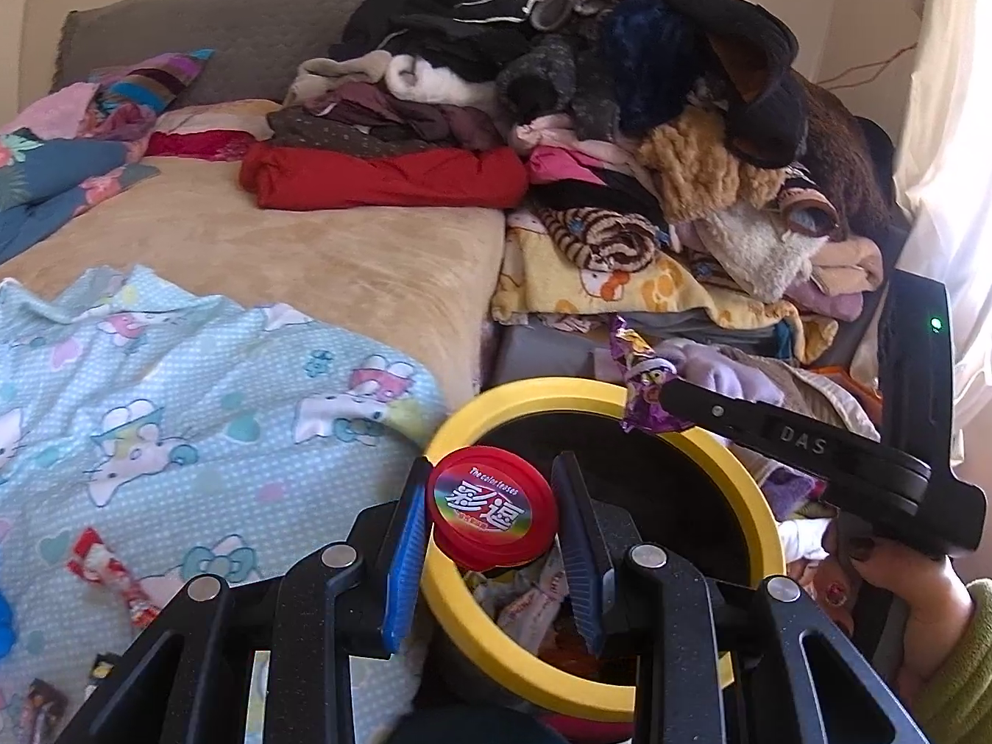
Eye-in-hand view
### Answer farther or closer: relative to the camera, which way must the purple snack wrapper move to reach the red round-lidded candy tub at (493, 519)?
closer

### Would the robot find the red round-lidded candy tub at (493, 519) too wide for its fingers, which open to 1.5 centimeters?
yes

### Up or down in the image: which way must the red round-lidded candy tub at (493, 519) move to reach the purple snack wrapper?
up

